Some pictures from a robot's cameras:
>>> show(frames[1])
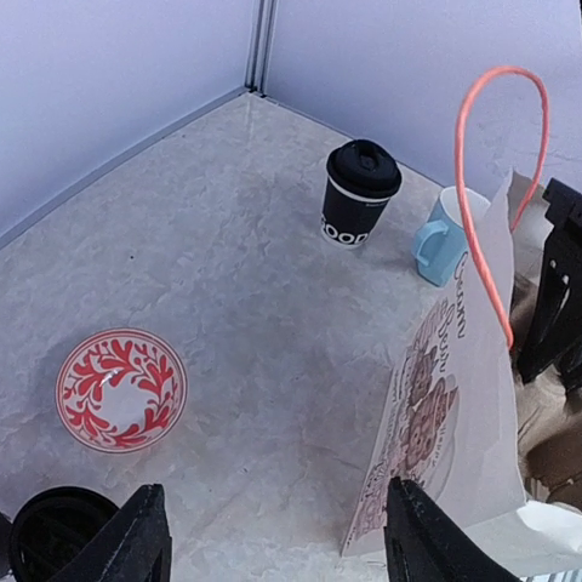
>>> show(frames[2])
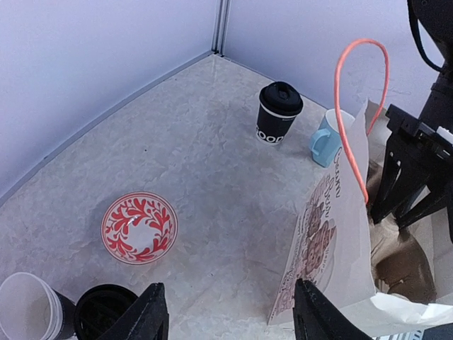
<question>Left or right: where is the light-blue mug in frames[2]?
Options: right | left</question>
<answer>right</answer>
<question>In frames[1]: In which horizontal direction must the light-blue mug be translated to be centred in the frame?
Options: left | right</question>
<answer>left</answer>
